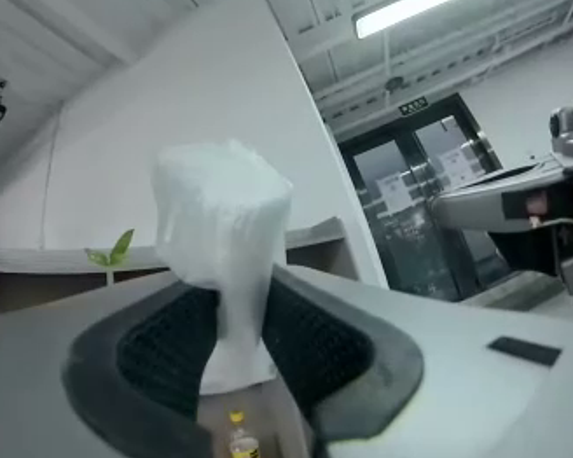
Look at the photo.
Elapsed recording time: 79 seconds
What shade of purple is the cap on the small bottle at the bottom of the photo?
The small bottle's cap isn't purple; it is yellow.
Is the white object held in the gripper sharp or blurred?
Blurred
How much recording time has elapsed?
The elapsed recording time is 79 seconds.
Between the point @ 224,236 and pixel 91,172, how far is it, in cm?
Roughly 165 cm
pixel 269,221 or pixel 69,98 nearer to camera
Pixel 269,221
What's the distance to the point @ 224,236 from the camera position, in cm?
Roughly 10 cm
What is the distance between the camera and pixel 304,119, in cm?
Roughly 92 cm
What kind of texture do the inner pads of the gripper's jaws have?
Dark, bumpy grid texture
